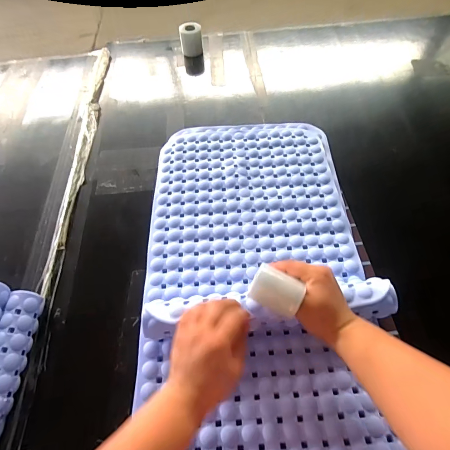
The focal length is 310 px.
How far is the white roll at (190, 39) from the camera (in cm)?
92.4
